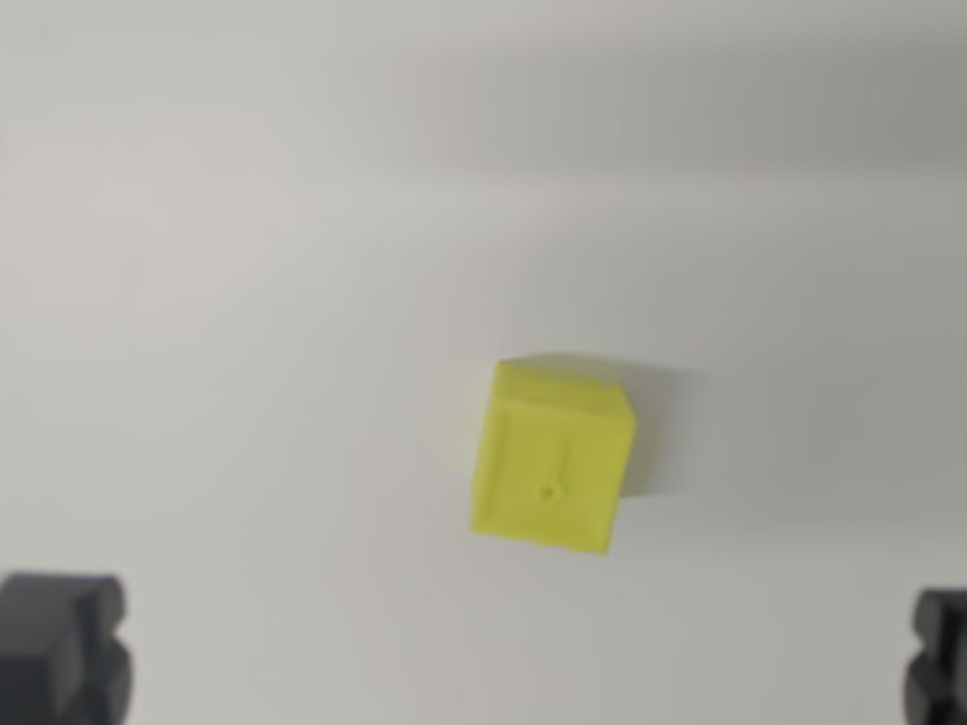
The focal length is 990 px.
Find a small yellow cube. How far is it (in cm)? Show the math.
Location: (558, 440)
Edge pixels: (537, 540), (570, 375)
Apparent size = √((570 - 537)² + (540 - 375)²) = 168 px
Real size ≈ 6.7 cm
Depth = focal length · real size / apparent size = 990 · 6.7 / 168 = 39.5 cm
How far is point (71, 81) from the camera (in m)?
0.39
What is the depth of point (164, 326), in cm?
40.7
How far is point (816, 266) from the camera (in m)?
0.40
